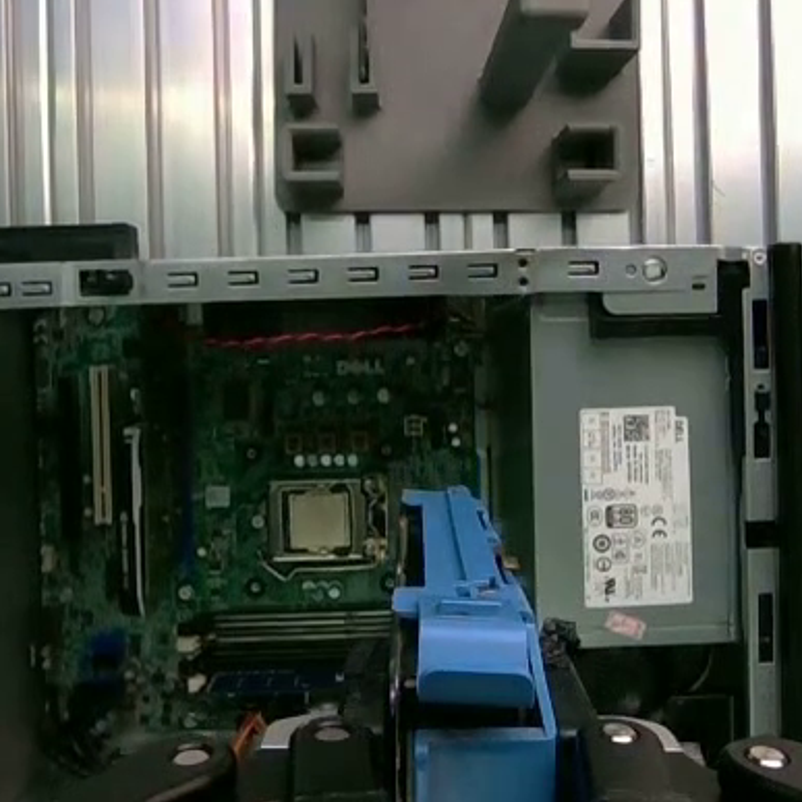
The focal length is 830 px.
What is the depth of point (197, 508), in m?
0.455
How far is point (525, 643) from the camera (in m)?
0.138
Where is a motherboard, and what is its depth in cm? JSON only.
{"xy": [224, 467], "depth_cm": 45.6}
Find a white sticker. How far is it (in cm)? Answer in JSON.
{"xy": [633, 446], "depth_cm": 31.9}
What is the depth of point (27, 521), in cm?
43.7
